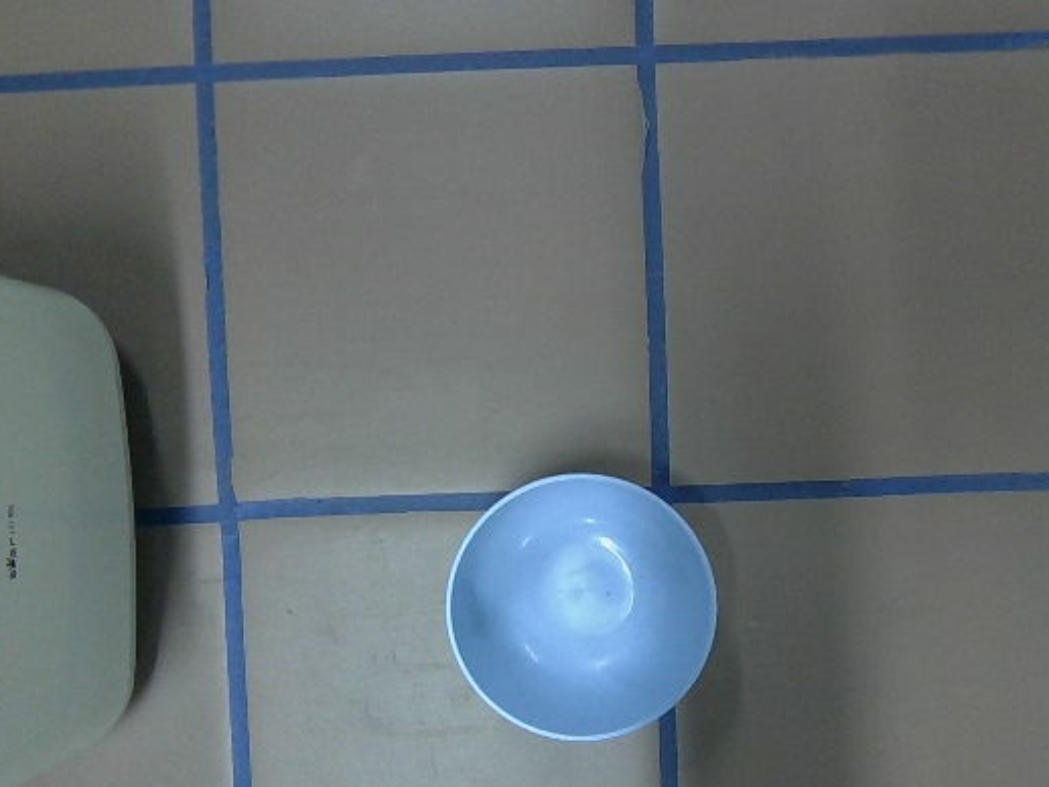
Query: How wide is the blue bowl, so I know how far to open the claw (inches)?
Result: 5.4 inches
